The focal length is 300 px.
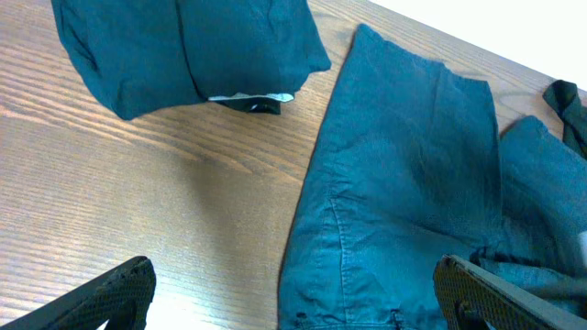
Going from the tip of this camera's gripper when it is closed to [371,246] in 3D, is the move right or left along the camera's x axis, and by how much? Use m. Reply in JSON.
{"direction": "right", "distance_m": 0.096}

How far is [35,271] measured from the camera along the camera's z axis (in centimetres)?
27.6

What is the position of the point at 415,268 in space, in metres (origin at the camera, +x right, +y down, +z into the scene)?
(0.153, 0.131, 0.378)

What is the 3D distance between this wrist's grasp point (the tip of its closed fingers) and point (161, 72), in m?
0.244

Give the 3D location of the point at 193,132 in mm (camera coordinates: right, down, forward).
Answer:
(-123, -40, 356)

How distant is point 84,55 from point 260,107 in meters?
0.186

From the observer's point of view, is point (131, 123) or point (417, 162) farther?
point (417, 162)

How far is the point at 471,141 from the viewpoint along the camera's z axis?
48.2 cm

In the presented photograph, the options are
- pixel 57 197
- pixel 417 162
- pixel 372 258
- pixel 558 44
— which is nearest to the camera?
pixel 57 197

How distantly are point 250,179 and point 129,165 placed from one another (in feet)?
0.439

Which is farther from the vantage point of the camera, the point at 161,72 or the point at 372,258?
the point at 372,258

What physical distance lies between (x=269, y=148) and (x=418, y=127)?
0.240 m

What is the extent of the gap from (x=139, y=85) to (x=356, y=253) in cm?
29.6

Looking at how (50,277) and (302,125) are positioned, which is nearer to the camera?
(50,277)

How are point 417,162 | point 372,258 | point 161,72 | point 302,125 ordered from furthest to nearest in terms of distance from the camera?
1. point 417,162
2. point 302,125
3. point 372,258
4. point 161,72

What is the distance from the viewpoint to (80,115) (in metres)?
0.324

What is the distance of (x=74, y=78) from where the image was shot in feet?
1.094

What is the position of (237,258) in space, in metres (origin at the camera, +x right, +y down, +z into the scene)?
(-0.066, 0.103, 0.332)

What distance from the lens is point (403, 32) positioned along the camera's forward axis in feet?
1.678

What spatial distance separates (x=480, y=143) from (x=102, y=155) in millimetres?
539

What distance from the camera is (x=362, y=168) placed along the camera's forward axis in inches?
16.03

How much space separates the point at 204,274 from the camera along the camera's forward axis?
12.50 inches

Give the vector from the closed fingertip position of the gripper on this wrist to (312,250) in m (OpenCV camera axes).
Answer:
(0.020, 0.066, 0.255)

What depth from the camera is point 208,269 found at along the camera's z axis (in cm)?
32.0

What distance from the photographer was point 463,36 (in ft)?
1.779

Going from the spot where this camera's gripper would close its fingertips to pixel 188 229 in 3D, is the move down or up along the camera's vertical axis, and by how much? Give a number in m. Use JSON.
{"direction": "down", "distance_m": 0.036}

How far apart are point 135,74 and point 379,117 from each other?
32.1 centimetres
